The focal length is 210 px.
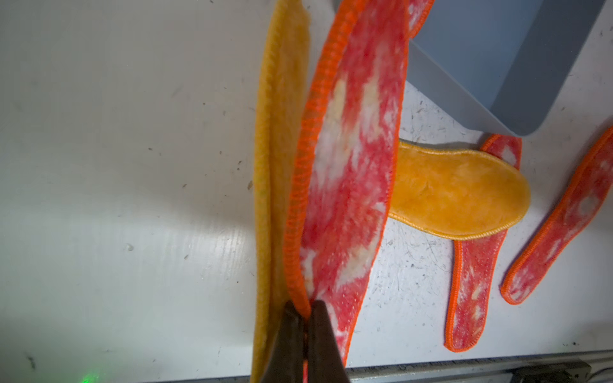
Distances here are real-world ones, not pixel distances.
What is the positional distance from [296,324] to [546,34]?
0.28 m

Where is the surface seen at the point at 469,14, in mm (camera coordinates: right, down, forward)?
(133, -133, 172)

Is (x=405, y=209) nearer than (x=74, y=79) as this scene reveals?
No

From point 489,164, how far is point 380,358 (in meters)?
0.21

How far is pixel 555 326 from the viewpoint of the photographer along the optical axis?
318 mm

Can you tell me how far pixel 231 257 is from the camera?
159 millimetres

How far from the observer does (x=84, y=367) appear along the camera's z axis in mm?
146

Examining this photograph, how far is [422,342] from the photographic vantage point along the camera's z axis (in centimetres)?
24.1

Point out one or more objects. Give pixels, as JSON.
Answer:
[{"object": "yellow insole", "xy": [281, 132]}, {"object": "red-white insole", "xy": [348, 166]}]

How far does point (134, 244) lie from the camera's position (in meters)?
0.14

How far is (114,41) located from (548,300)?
20.82 inches

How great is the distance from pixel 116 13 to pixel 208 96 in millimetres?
57

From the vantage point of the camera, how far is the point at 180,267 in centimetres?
15.1

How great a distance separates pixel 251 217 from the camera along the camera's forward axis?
0.516 ft

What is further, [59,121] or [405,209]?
[405,209]

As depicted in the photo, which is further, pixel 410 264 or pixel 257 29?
pixel 410 264

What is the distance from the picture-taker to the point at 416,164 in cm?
18.0

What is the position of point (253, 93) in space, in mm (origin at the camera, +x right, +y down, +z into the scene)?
(-34, -60, 141)
